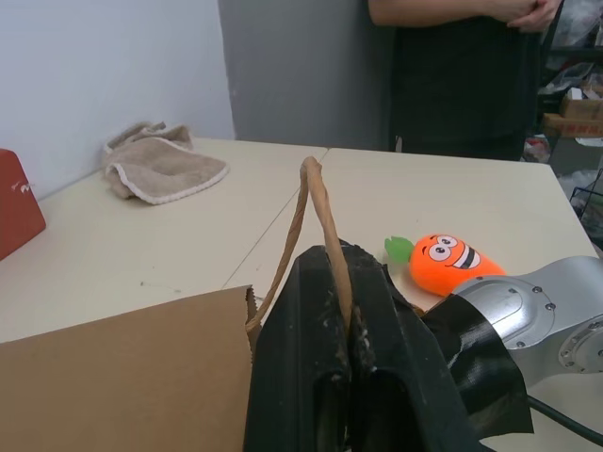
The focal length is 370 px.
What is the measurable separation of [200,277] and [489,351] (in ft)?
1.09

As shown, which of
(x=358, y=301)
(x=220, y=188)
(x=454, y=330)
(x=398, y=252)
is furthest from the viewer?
(x=220, y=188)

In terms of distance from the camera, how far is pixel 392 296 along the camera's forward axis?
0.219 ft

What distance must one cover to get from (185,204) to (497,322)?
1.656 feet

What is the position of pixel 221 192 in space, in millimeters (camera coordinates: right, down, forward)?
(-135, -59, 634)

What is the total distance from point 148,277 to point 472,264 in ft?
1.18

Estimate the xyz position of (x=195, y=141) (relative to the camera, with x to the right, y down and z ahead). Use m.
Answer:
(-0.249, -0.201, 0.877)

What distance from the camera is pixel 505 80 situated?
0.87 m

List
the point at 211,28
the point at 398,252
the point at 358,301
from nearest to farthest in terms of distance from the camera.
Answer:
the point at 358,301, the point at 398,252, the point at 211,28

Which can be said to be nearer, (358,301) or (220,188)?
(358,301)

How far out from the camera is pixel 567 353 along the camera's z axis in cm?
20.8

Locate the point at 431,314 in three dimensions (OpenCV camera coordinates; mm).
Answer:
(71, 48, 207)

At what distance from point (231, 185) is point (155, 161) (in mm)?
162

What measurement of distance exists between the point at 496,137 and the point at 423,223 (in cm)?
58.1

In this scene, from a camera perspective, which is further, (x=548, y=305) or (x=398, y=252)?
(x=398, y=252)

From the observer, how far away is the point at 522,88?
0.89 metres

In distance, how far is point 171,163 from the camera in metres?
0.71

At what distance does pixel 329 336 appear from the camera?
5.8 centimetres

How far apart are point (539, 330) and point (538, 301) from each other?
0.062 feet

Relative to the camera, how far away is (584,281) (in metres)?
0.22

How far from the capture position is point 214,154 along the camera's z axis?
2.604 ft

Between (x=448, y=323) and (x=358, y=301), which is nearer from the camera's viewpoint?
(x=358, y=301)

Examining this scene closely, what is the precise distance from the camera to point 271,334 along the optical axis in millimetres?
63
